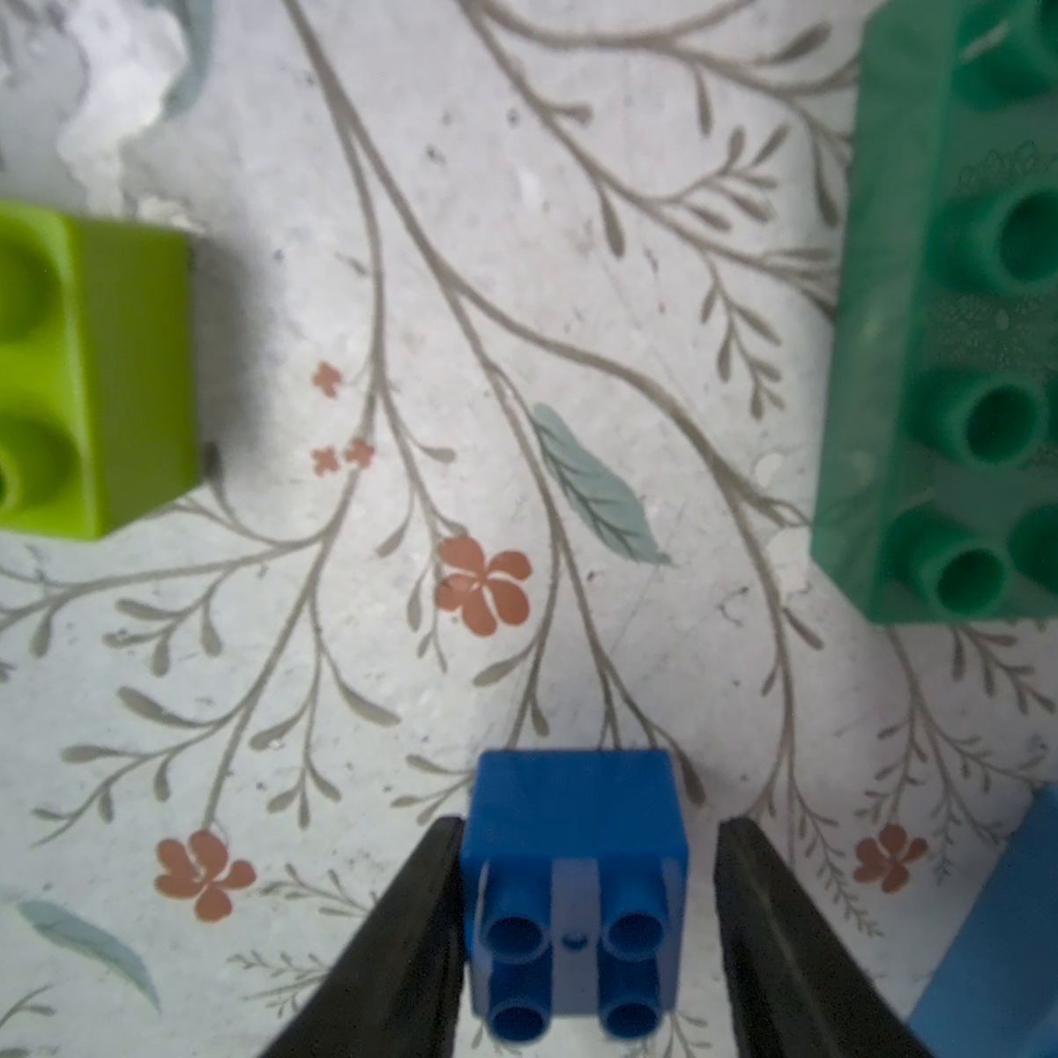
A gripper closing on the blue brick at x=572, y=835 needs an opening of about 3.1 centimeters.
